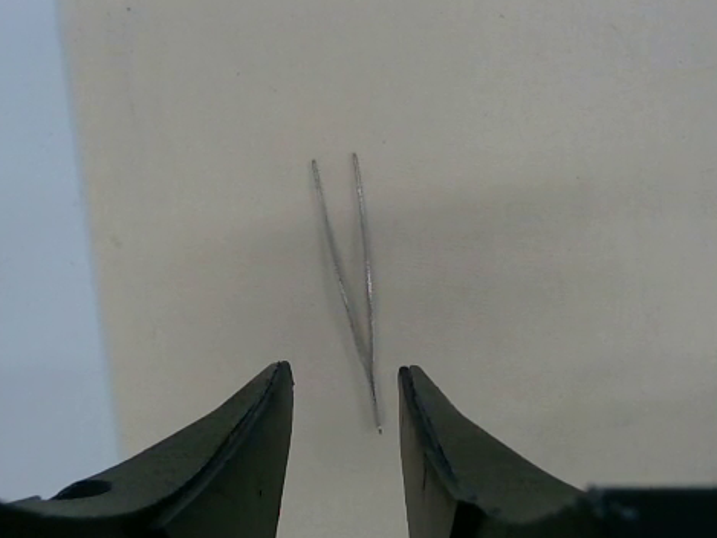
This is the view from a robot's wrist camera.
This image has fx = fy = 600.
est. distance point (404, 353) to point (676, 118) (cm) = 17.8
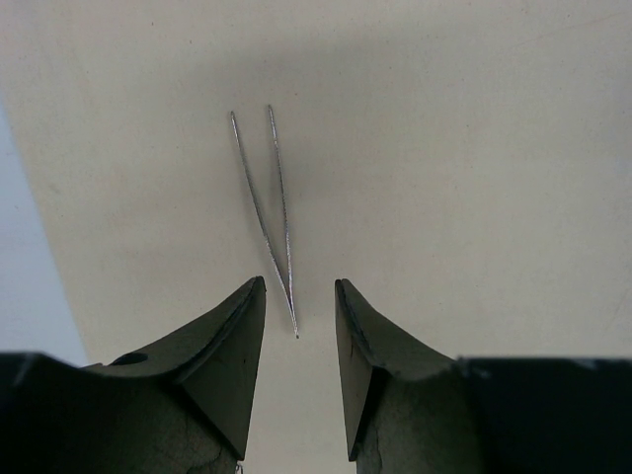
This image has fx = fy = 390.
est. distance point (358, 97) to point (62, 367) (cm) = 20.0
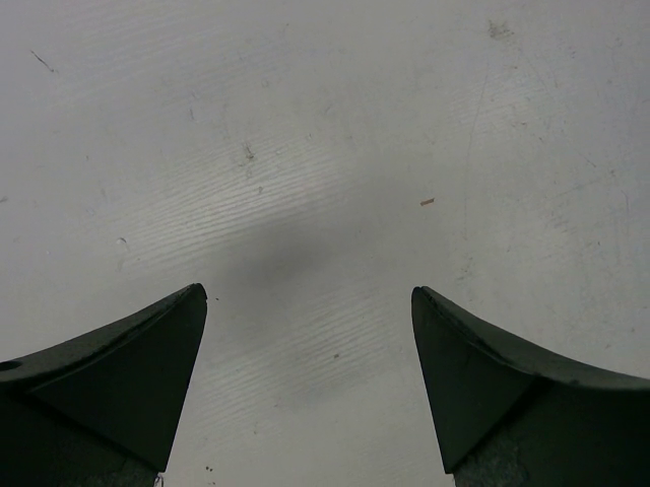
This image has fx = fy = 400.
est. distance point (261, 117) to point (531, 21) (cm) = 20.0
